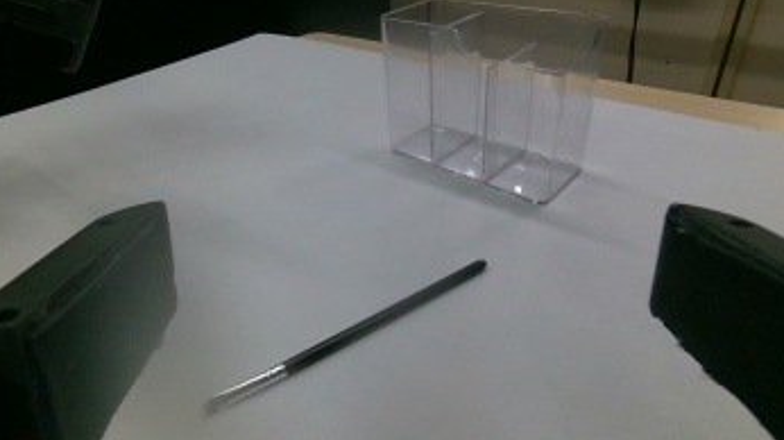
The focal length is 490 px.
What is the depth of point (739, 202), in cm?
28.5
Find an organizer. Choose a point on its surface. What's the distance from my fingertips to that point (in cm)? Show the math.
Where the fingertips would meet: at (405, 213), depth ~ 11.2 cm
Organizer: at (492, 73), depth ~ 27.9 cm
Forward = object depth - fingertip depth = 27.9 - 11.2 = 16.7 cm
Right of the fingertips ~ 6.3 cm
Down from the fingertips ~ -6.9 cm
Total distance = sqrt(forward**2 + right**2 + down**2) = sqrt(16.7**2 + 6.3**2 + (-6.9)**2) = 19.1 cm
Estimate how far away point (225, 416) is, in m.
0.197
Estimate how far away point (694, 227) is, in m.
0.074
